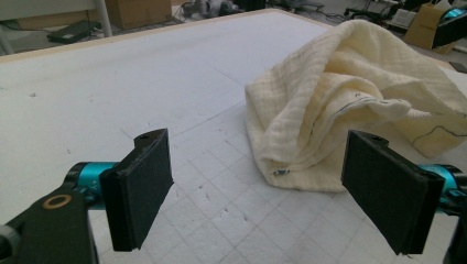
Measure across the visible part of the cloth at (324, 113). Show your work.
Real size ~ 16.4 cm
Edges: (250, 141), (441, 70)
Apparent size = sqrt((441 - 250)**2 + (141 - 70)**2) = 204 px
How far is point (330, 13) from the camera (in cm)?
312.3
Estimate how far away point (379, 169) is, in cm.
8.0
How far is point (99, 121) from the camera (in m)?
0.214
